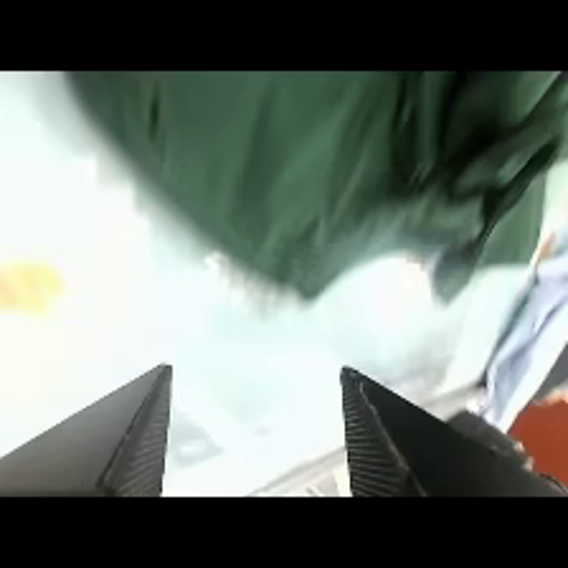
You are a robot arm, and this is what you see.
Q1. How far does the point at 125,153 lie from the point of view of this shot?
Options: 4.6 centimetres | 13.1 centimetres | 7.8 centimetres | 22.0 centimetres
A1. 22.0 centimetres

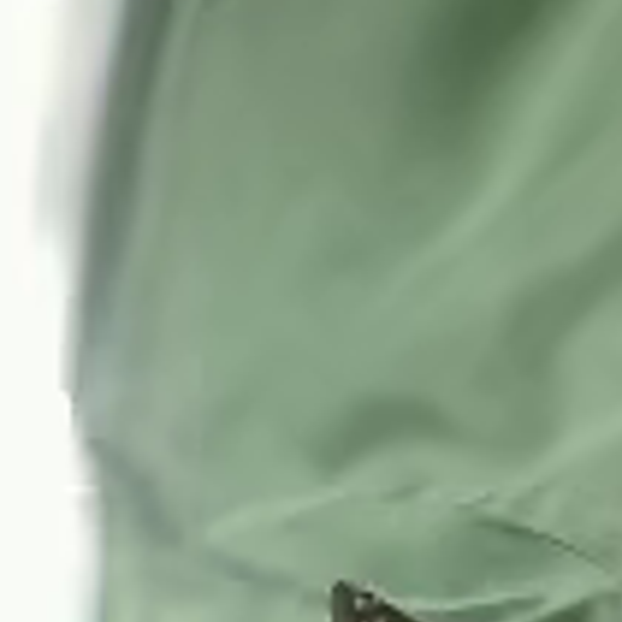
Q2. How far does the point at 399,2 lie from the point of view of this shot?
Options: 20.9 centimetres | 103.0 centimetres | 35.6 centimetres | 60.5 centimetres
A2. 20.9 centimetres

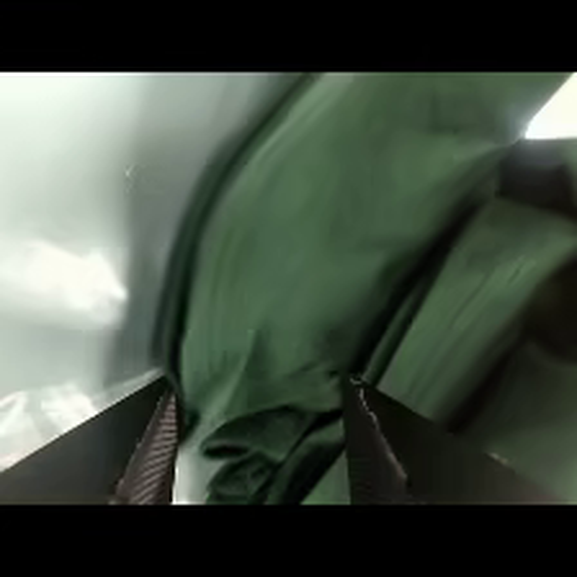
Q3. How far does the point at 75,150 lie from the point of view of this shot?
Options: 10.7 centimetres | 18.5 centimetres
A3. 10.7 centimetres

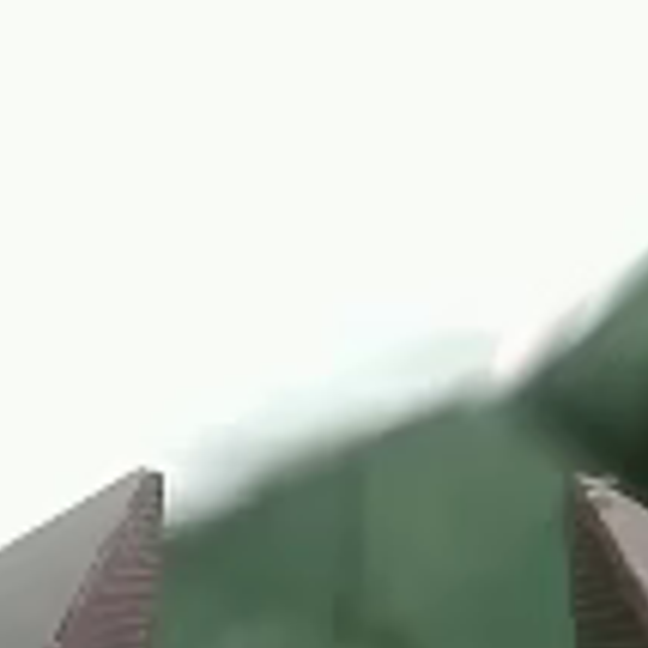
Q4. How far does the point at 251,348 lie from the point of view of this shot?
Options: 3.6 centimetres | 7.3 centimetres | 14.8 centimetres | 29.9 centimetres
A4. 29.9 centimetres

